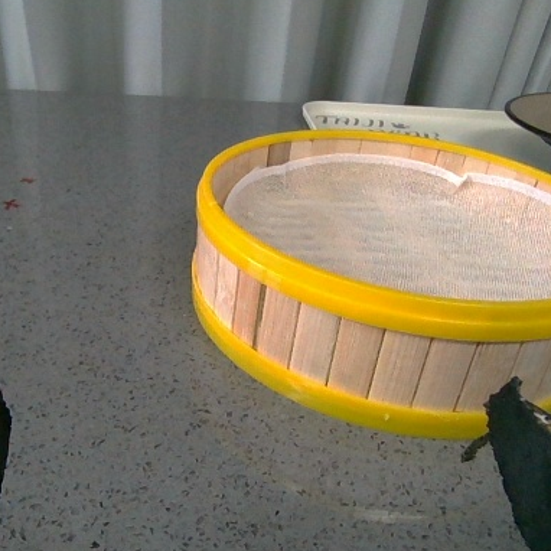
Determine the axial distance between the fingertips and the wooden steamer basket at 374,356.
Around 10.3 centimetres.
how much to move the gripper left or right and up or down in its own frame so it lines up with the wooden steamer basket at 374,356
6.2 centimetres right, 6.5 centimetres down.
